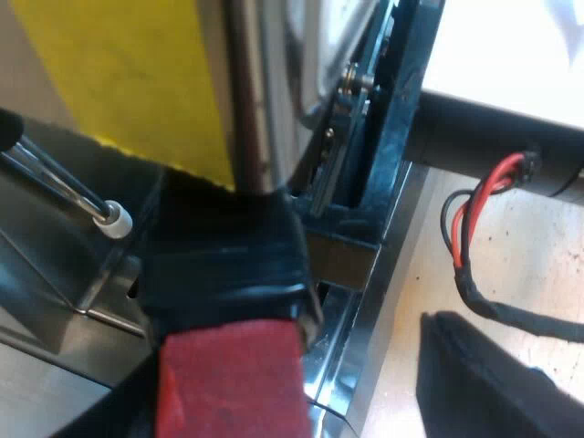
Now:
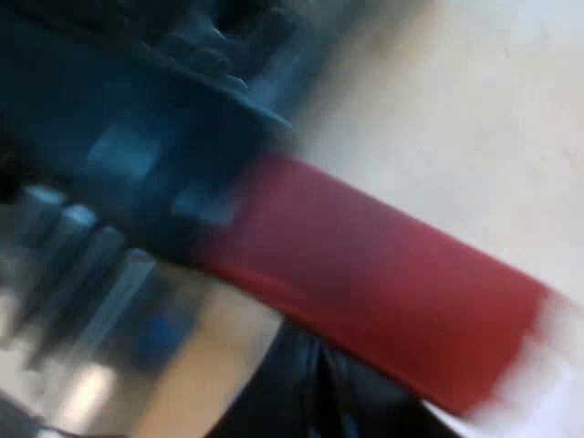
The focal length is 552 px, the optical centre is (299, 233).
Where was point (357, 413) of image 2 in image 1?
on the gripper
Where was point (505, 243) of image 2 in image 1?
out of view
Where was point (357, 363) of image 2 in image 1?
on the gripper
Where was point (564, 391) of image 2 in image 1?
out of view
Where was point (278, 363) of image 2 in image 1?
on the gripper
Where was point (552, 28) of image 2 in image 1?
out of view
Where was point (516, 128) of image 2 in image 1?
out of view
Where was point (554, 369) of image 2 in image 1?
out of view
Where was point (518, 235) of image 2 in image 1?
out of view
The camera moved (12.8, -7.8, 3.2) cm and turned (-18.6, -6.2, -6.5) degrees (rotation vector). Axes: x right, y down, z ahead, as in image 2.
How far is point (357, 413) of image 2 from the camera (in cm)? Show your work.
Same point in image 1: it moves with the camera, so can't triangulate
Depth ≈ 7.8 cm
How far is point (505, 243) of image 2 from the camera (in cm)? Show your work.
Same point in image 1: out of view, so can't triangulate
Depth ≈ 26.6 cm
